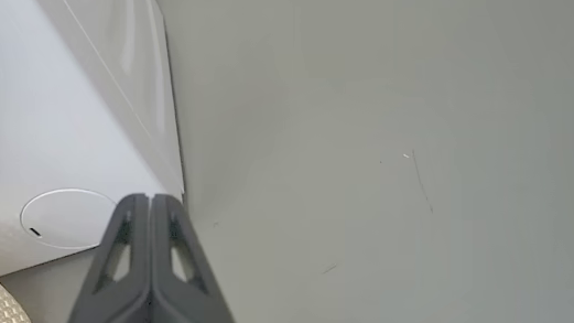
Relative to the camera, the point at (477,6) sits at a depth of sixty-five centimetres.
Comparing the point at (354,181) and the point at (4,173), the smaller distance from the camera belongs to the point at (4,173).
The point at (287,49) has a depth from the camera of seventy-one centimetres.
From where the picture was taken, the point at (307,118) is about sixty-two centimetres away.
